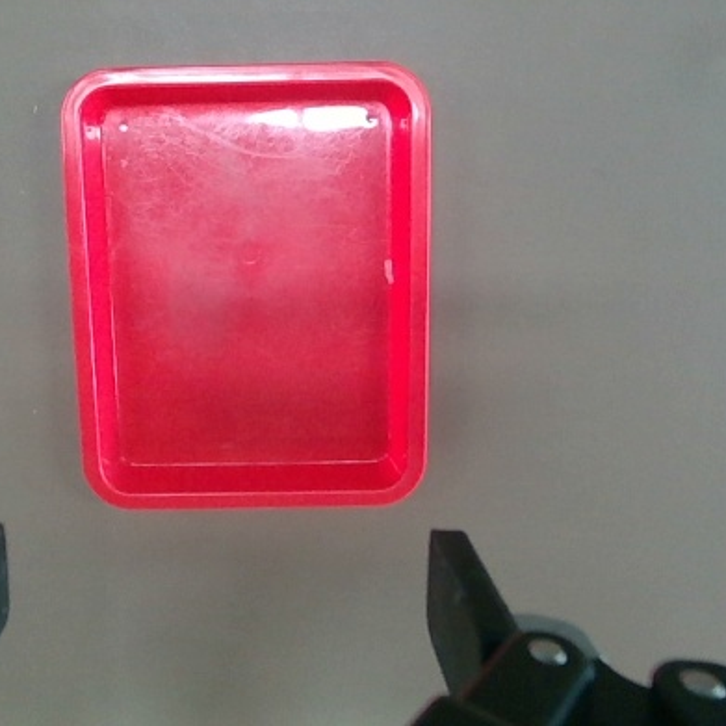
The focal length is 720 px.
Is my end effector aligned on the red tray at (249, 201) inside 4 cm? no
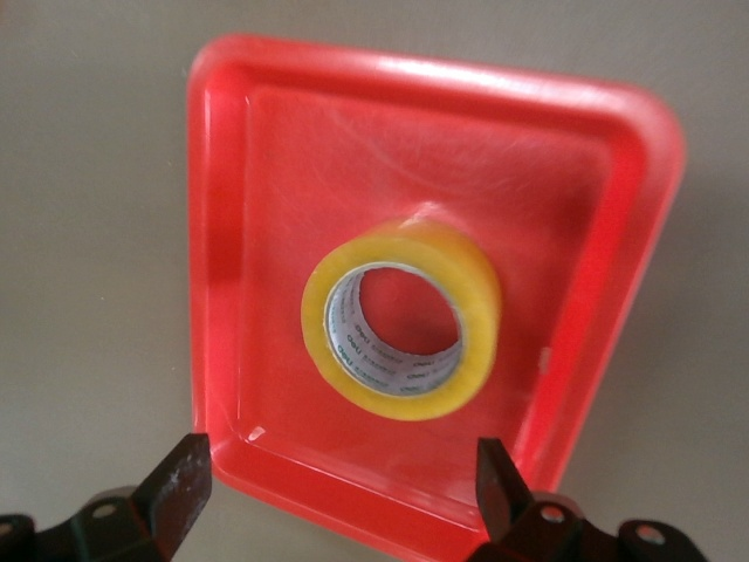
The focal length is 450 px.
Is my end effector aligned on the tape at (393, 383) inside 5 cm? yes
